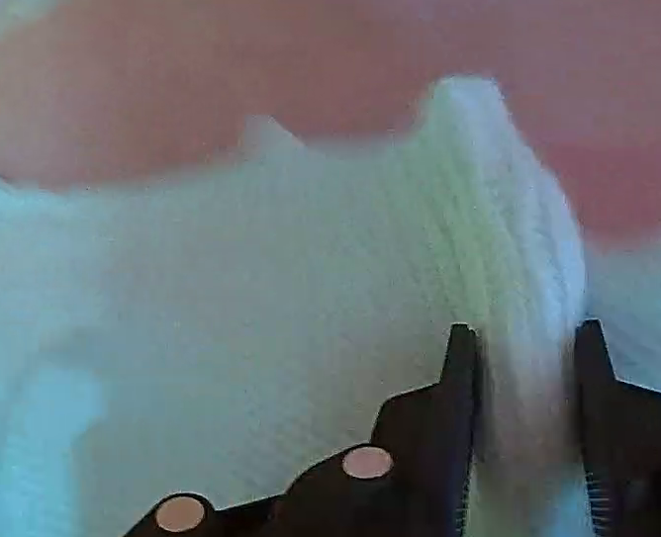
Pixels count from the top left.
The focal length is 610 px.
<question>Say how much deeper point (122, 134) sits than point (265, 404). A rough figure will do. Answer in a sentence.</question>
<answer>From the viewpoint, point (122, 134) is farther than point (265, 404) by approximately 9 cm.</answer>
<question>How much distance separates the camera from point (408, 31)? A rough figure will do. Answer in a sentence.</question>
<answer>The z-distance from the camera to point (408, 31) is 23 cm.</answer>
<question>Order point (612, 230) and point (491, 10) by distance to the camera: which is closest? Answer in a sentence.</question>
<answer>When point (612, 230) and point (491, 10) are compared by distance to the camera, the closer is point (612, 230).</answer>
